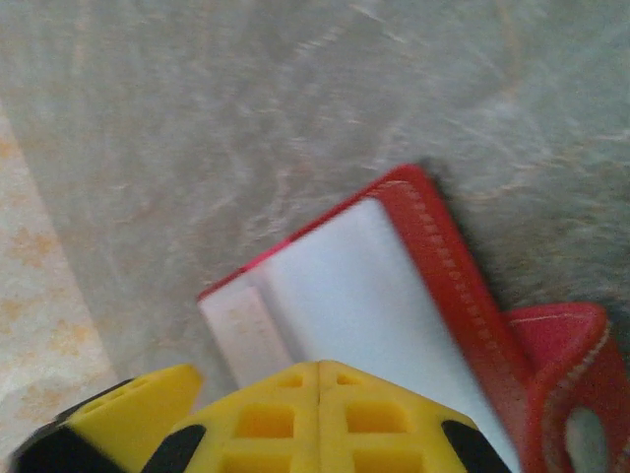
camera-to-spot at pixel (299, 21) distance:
10.4 centimeters.
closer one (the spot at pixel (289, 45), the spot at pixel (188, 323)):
The spot at pixel (289, 45).
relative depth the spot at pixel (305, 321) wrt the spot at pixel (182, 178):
-6.1 centimeters.
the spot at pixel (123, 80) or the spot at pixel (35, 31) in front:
The spot at pixel (123, 80).
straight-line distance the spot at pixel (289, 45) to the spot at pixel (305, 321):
8.4 centimeters.
